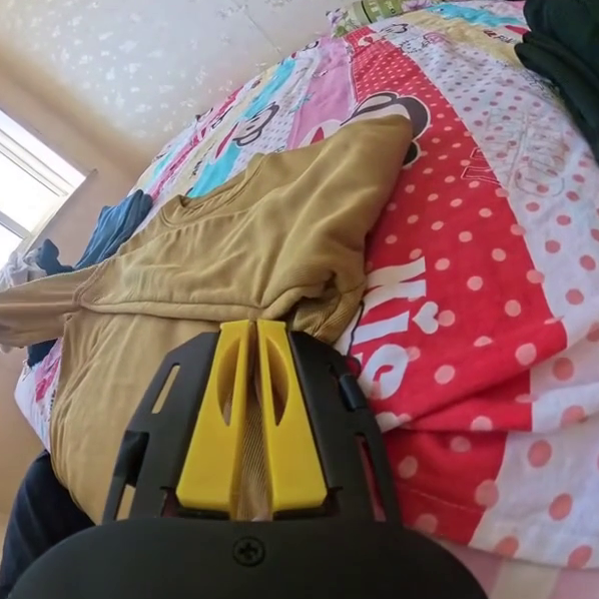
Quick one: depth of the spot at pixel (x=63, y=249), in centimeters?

122.4 centimeters

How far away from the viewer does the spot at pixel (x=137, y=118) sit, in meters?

1.316 meters

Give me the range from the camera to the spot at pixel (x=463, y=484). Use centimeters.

6.5 centimeters

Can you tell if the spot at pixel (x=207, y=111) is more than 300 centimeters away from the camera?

no

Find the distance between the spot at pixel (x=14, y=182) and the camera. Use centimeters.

108.4 centimeters

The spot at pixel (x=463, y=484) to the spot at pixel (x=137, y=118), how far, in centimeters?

195.4 centimeters

